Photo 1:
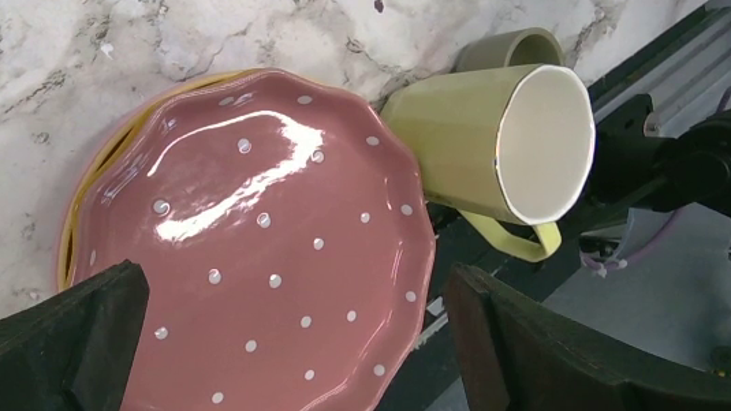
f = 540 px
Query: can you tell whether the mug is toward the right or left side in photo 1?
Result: right
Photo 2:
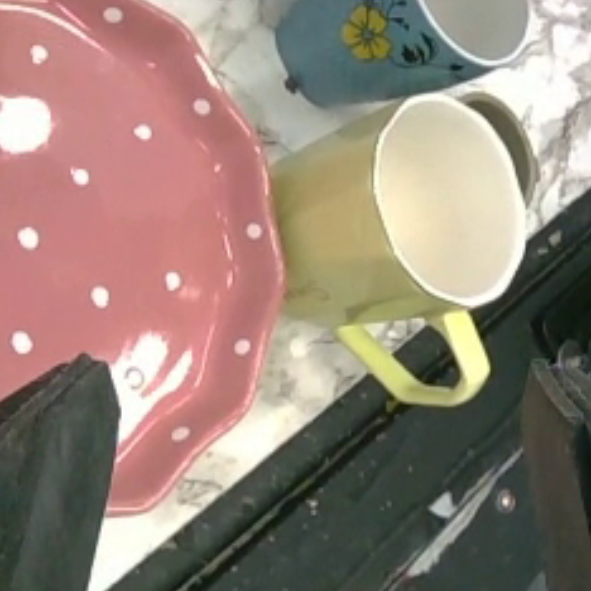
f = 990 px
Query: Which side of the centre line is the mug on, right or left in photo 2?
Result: right
